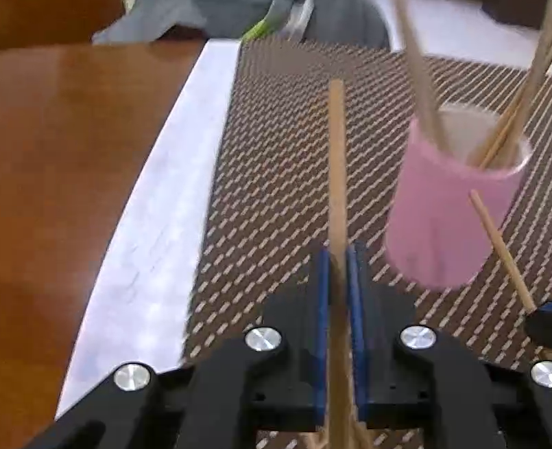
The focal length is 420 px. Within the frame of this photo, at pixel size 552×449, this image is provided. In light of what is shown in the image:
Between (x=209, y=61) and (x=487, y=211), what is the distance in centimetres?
44.1

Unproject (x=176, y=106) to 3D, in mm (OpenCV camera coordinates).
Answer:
(-114, -128, 454)

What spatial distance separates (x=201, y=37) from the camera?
2.193 feet

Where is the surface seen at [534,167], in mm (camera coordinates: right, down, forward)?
(276, -52, 390)

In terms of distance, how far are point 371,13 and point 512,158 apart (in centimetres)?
52.3

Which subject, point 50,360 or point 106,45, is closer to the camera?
point 50,360

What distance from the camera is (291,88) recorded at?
495 mm

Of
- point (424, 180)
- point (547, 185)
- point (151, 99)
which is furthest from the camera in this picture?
point (151, 99)

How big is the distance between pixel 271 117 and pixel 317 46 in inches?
8.87

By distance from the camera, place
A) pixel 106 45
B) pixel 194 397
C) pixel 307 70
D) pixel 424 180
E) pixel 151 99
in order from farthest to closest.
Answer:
pixel 106 45 → pixel 307 70 → pixel 151 99 → pixel 424 180 → pixel 194 397

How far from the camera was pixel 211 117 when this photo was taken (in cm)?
44.5

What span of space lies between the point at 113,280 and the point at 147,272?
2.6 centimetres

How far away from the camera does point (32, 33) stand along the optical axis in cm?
72.9

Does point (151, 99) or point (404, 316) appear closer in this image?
point (404, 316)

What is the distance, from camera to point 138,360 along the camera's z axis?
247 mm

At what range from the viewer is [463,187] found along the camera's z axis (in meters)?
0.221

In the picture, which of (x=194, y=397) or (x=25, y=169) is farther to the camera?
(x=25, y=169)

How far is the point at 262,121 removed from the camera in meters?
0.441

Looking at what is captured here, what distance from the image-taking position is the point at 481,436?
55 mm

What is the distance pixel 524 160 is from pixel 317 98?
0.302 meters

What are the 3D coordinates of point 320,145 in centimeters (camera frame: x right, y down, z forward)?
(4.4, -7.8, 41.3)

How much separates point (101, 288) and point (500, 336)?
0.276 metres

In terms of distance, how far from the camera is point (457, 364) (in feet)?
0.237
